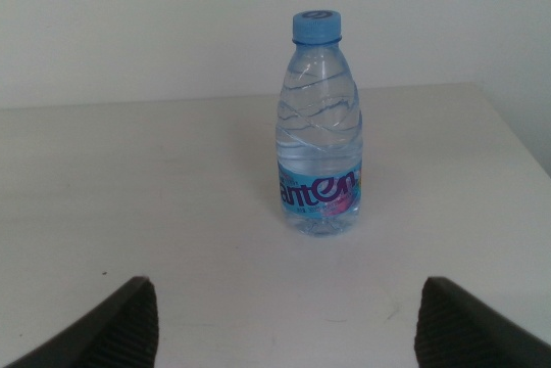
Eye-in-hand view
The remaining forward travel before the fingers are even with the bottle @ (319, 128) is 21 centimeters.
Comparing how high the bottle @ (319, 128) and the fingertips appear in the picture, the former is higher.
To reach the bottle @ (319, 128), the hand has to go right.
